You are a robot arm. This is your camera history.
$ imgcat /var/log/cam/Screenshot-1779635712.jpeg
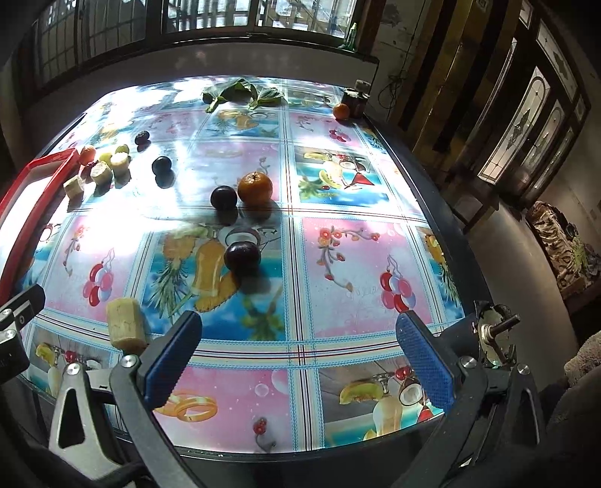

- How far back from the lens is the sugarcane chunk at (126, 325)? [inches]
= 4.9
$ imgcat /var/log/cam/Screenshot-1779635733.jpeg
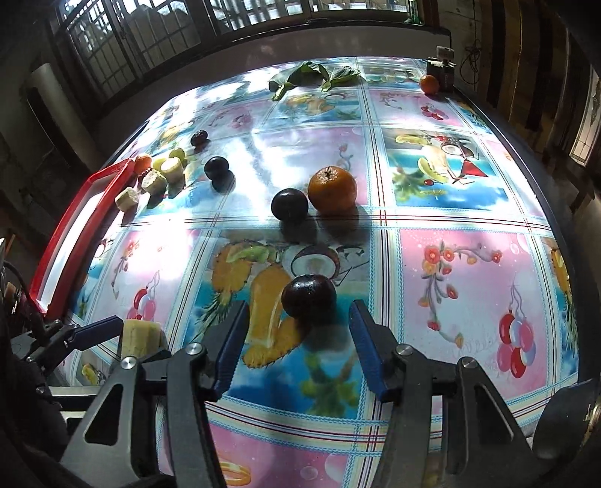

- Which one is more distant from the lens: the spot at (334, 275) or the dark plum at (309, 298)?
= spot at (334, 275)
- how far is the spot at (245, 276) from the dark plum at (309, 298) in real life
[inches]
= 2.4
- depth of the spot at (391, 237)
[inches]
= 6.1
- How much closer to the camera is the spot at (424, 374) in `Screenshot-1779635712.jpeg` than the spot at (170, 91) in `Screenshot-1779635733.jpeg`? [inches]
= 40.8
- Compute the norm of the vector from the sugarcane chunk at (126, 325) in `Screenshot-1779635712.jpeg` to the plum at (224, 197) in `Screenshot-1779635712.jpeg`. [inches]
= 6.0
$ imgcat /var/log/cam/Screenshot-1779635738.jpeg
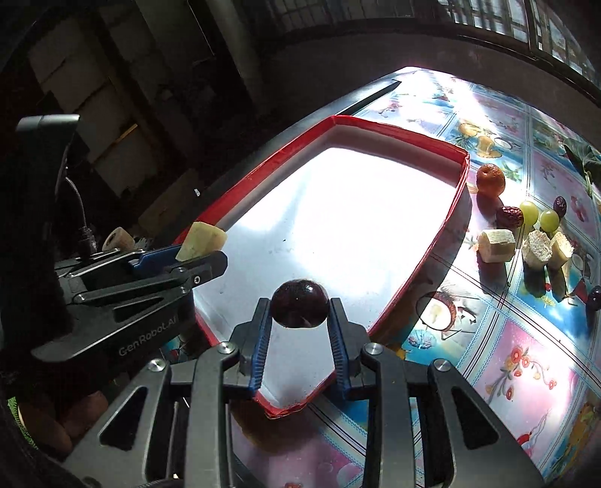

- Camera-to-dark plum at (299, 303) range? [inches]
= 4.6
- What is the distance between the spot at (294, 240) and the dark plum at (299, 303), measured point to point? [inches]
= 4.2
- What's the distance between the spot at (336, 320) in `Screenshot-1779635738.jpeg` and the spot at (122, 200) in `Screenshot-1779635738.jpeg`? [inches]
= 81.5
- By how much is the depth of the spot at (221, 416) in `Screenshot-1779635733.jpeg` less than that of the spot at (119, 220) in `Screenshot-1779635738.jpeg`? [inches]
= 53.6
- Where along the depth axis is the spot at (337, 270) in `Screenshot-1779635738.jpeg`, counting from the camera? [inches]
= 7.3
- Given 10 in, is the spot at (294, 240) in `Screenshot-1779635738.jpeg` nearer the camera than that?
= Yes
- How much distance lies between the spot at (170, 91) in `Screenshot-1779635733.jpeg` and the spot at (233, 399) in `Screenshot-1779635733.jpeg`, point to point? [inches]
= 67.5
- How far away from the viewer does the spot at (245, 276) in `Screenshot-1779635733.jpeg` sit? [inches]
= 6.4
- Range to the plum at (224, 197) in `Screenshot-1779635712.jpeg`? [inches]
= 8.7
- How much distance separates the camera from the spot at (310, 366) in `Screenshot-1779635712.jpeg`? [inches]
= 6.2
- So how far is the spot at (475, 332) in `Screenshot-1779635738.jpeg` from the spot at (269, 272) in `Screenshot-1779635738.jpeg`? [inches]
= 7.0
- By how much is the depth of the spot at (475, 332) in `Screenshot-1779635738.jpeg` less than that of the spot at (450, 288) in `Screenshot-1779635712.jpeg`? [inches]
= 3.8
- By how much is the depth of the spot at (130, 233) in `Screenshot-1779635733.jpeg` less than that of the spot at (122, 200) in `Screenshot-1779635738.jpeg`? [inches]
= 49.6
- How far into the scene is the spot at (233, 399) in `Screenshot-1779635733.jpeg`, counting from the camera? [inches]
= 4.5
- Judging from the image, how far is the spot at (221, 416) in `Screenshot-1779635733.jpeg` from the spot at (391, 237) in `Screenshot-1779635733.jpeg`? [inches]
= 6.5
